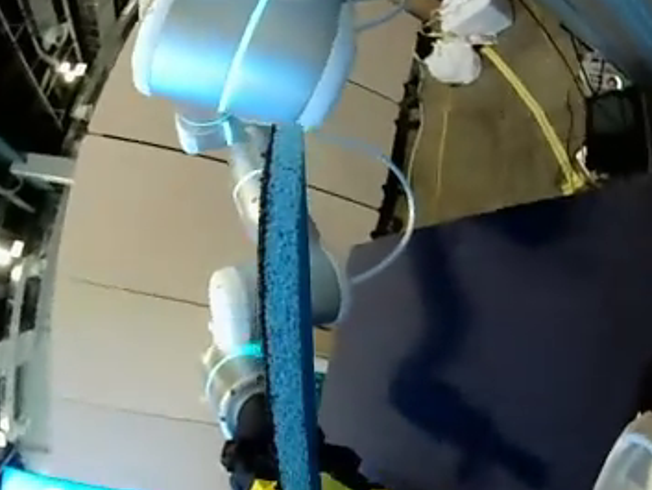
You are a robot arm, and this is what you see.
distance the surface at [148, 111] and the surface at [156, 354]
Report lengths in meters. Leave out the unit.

1.38

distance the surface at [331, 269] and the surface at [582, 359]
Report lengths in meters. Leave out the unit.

0.35

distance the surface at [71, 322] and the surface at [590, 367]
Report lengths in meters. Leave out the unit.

2.34

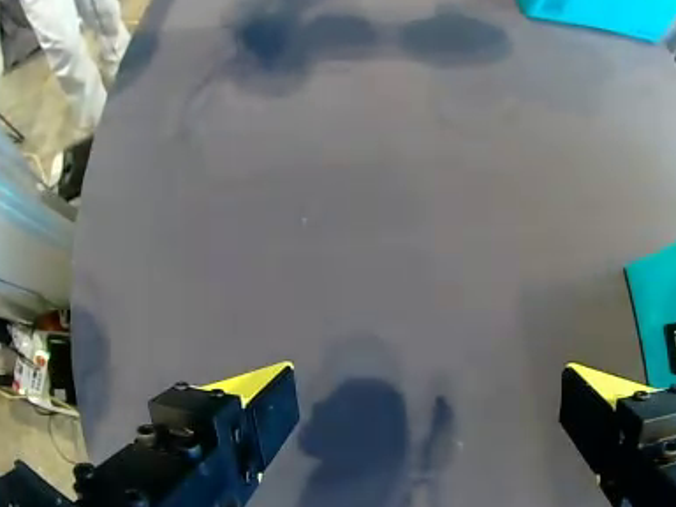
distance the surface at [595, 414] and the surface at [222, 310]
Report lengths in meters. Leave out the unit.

0.33

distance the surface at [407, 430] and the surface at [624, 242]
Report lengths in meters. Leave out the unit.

0.32

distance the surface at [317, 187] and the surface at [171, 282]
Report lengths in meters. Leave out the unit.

0.18

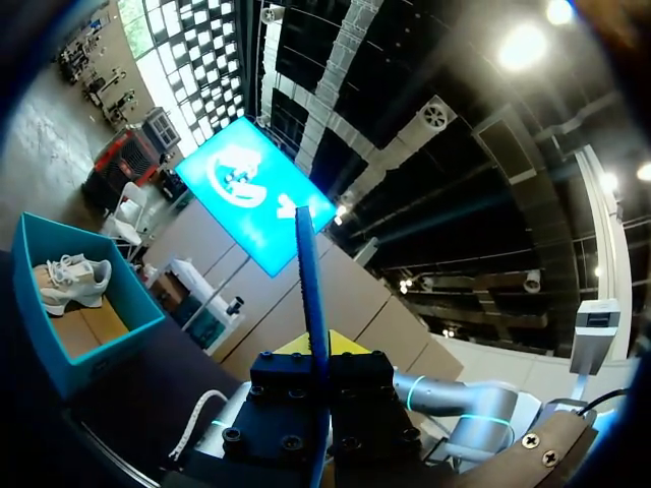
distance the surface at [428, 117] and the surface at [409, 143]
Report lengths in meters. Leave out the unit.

0.80

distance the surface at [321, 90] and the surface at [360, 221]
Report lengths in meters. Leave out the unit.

4.26

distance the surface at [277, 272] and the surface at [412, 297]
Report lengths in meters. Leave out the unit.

7.14

